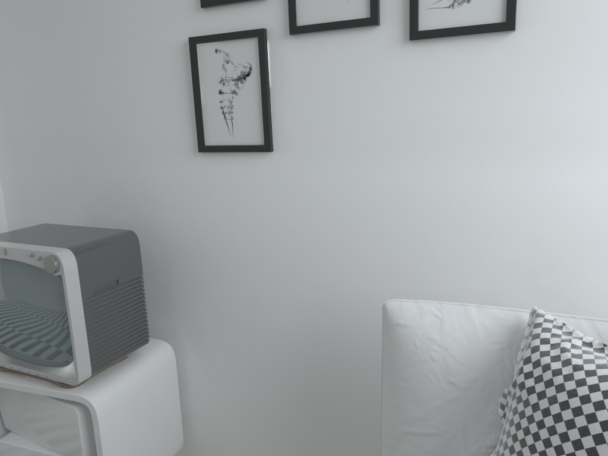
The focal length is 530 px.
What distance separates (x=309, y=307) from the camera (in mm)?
1442

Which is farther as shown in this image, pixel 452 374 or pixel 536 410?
pixel 452 374

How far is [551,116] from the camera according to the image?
3.57 ft

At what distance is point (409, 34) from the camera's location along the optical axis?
1164 mm

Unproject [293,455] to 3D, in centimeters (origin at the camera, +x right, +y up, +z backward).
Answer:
(-3, -68, -157)

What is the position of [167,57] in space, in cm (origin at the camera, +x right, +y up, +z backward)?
(-38, 48, -147)

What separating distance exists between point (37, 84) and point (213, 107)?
702mm

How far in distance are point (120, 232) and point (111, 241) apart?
6cm

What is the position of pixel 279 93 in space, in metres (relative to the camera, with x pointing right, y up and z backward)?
(-0.06, 0.34, -1.35)

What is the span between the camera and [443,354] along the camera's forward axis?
1.00 meters

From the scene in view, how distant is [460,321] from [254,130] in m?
0.72

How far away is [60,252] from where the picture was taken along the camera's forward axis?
1267mm

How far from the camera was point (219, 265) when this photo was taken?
60.8 inches

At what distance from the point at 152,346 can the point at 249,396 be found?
1.08ft

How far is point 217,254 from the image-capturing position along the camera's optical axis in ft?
5.06

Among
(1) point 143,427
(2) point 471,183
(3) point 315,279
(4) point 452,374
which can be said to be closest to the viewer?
(4) point 452,374

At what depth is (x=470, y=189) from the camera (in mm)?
1191

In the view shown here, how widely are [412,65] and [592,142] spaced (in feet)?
1.35

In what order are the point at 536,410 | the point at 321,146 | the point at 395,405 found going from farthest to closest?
the point at 321,146, the point at 395,405, the point at 536,410

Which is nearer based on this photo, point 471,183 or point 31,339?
point 471,183

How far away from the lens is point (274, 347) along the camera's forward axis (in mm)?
1521

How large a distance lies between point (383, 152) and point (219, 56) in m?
0.51
